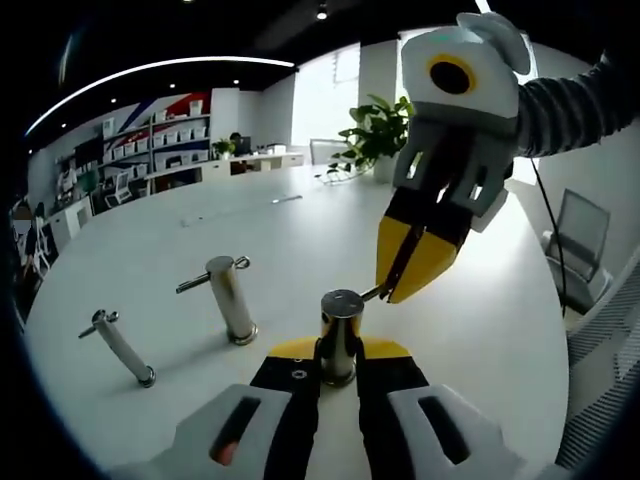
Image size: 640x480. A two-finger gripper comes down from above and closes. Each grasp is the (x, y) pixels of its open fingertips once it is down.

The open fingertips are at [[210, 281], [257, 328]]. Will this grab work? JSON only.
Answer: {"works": true}

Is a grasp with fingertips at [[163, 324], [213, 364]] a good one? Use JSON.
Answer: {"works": false, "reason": "misses"}

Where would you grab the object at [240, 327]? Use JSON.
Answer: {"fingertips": [[208, 289], [259, 315]]}

